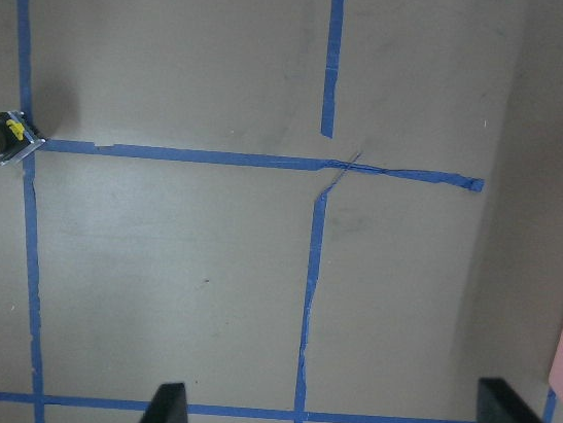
> depth from camera for the surface at (391, 11)
(1) 17.0 centimetres (2) 37.0 centimetres
2
> depth from camera for the surface at (68, 335)
(1) 43.1 centimetres (2) 24.6 centimetres
1
> depth from camera for the surface at (226, 312)
(1) 42.4 centimetres (2) 86.0 centimetres
1
> depth from camera for the surface at (309, 70)
(1) 69.5 centimetres (2) 38.0 centimetres (3) 127.2 centimetres
2
> depth from camera for the surface at (305, 241)
(1) 74.6 centimetres (2) 22.5 centimetres (3) 12.3 centimetres (4) 41.0 centimetres
4
> depth from camera for the surface at (191, 276)
(1) 266.7 centimetres (2) 41.7 centimetres (3) 143.7 centimetres (4) 77.4 centimetres
2
> Estimate depth: the surface at (463, 402).
(1) 22.5 centimetres (2) 44.0 centimetres (3) 86.0 centimetres
2
> So how far is the surface at (226, 312) from the surface at (309, 70)?
(1) 5.7 centimetres (2) 11.2 centimetres (3) 21.8 centimetres (4) 2.9 centimetres
3
